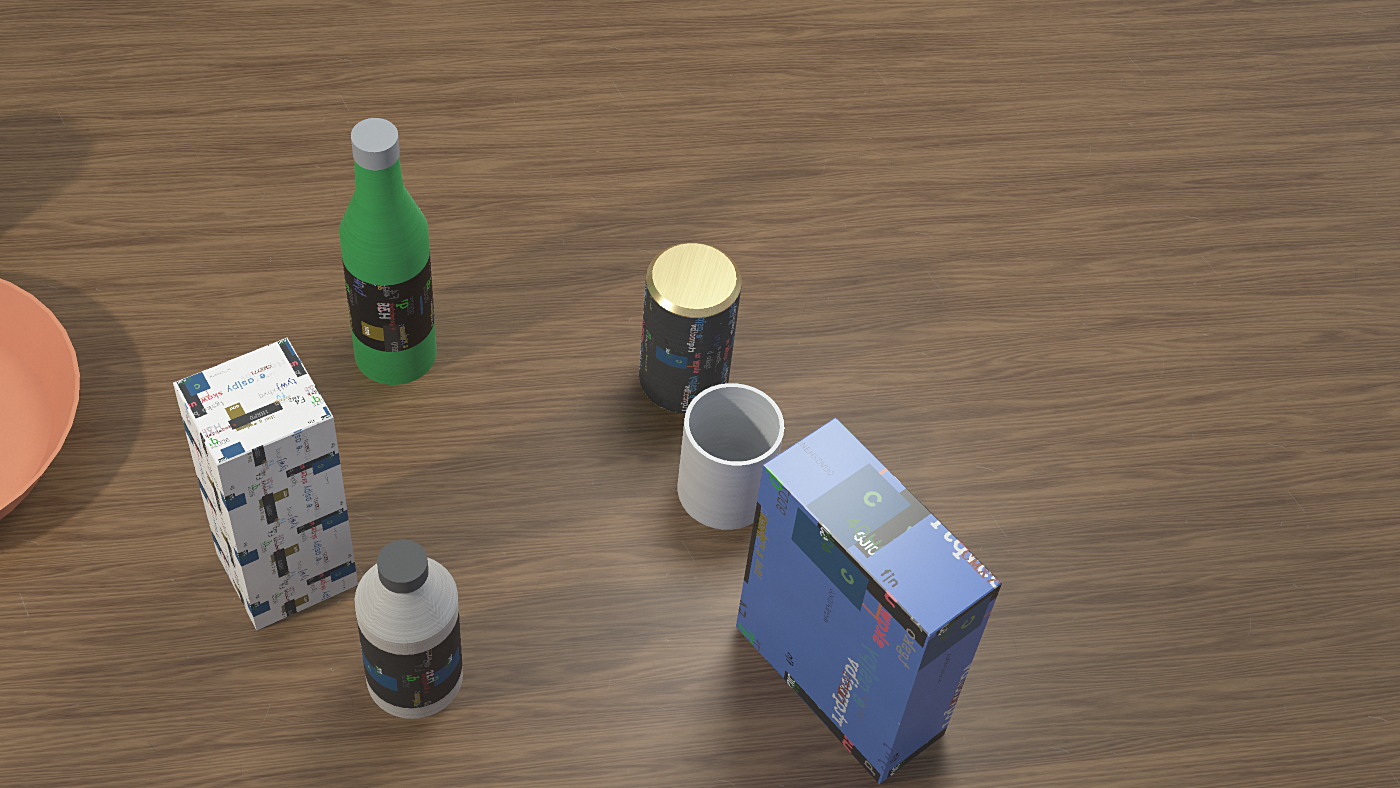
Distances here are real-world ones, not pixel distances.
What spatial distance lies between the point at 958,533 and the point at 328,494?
0.445 meters

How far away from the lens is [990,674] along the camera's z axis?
1.310m

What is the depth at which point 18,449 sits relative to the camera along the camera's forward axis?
4.453ft

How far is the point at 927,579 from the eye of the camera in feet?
3.668

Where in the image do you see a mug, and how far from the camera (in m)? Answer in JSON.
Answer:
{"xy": [727, 436], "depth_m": 1.384}

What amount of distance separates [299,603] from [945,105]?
687 millimetres

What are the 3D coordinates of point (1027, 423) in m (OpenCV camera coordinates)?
(0.241, 0.022, 1.434)

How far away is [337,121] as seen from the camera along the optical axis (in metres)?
1.564

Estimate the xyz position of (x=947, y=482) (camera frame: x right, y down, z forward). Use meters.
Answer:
(0.178, 0.064, 1.399)

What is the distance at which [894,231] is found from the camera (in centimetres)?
153.5

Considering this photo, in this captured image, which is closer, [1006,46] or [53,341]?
[53,341]

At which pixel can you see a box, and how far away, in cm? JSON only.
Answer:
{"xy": [861, 598], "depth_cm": 114.2}

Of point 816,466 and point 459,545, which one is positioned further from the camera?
point 459,545

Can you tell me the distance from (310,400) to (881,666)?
0.377m

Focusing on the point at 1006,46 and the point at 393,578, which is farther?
the point at 1006,46

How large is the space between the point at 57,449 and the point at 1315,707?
0.865 metres

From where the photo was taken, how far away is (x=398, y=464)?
1376 millimetres

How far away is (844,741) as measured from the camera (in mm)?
1267

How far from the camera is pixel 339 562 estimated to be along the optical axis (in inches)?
50.48
